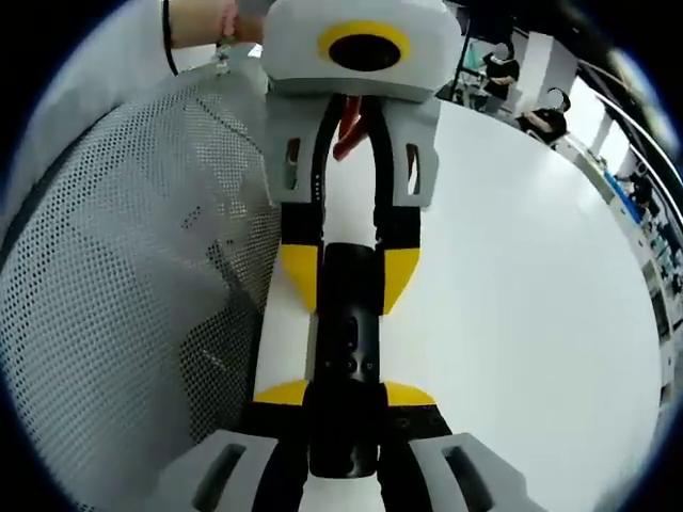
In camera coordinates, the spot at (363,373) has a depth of 10.9 cm.
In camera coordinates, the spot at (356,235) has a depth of 18.2 cm.
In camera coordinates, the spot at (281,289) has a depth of 15.3 cm.
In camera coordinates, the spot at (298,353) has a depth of 13.1 cm.
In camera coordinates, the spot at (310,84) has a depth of 7.3 cm.
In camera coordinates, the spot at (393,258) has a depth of 11.8 cm.
